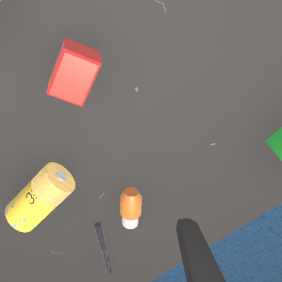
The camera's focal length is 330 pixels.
Guess how far the block located at 74,72 is from the lens. Measure in cm.
17.6

Guess how far the plug located at 130,207 is from the lens. Measure in cm.
24.6

Guess how far the battery located at 39,197 is from the lens. Measure in cm.
21.7

Guess how far the spot at pixel 115,41 is from the lens. Measure in cm.
19.2

Guess how far the spot at pixel 172,84 is from the lens. Measure in cm.
21.3

Guess how far the spot at pixel 235,68 is from the lens. Measure in cm.
21.4

Estimate how far from the lens the spot at pixel 245,263 is. Measure in cm.
183.7

What's the z-distance of the spot at pixel 260,248 from the camera in cm?
177.9

